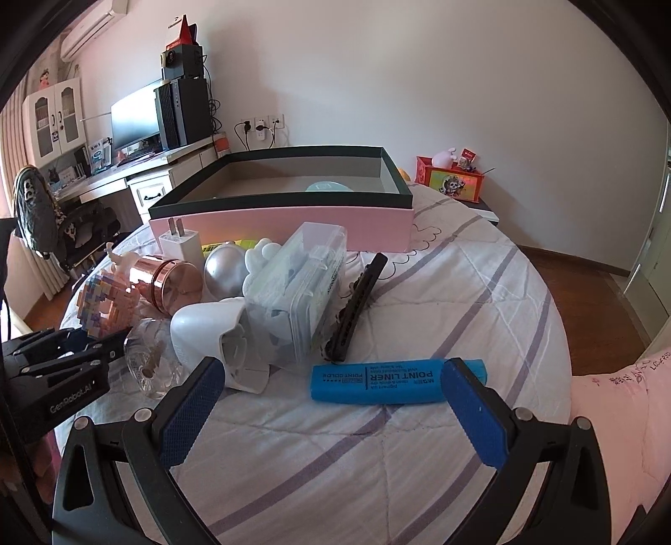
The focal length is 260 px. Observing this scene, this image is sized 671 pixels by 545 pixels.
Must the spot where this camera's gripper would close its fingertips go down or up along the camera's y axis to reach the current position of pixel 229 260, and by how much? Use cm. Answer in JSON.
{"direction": "up", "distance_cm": 5.7}

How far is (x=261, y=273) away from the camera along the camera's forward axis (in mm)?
140

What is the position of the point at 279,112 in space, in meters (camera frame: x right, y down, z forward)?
(-0.276, -0.946, 1.154)

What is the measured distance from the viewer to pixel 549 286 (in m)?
1.260

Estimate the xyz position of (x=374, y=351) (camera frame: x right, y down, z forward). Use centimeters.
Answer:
(2.8, 4.1, 16.0)

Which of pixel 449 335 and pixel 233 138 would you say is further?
pixel 233 138

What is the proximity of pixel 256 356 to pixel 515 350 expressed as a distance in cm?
17.7

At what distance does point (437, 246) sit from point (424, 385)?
0.167 m

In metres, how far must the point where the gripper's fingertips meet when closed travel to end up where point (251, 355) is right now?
0.048

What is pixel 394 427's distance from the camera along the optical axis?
12.0cm

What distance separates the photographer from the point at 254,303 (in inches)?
4.88

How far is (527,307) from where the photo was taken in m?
0.179

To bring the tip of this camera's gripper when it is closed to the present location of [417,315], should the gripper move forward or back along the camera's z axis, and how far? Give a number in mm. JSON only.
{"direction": "forward", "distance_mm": 51}

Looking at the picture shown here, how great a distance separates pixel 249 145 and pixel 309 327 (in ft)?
4.845

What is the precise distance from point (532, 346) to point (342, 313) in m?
0.149

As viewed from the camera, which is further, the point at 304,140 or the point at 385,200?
the point at 304,140

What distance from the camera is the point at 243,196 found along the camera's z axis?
0.219 m

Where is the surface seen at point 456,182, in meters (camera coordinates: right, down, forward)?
(0.627, -0.523, 1.108)

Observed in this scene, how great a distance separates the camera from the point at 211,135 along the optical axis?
3.765ft

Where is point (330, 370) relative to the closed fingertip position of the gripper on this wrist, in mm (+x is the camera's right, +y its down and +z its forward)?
(-1, 10, 11)

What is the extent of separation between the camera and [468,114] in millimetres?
1022

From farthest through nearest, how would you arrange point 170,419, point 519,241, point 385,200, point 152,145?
point 519,241 → point 152,145 → point 385,200 → point 170,419

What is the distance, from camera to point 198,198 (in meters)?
0.323

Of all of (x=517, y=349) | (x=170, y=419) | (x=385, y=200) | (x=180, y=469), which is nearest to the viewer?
(x=170, y=419)

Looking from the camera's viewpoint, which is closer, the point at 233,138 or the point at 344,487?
the point at 344,487

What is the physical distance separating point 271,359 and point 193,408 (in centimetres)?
7.3

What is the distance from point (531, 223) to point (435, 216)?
1.675 m
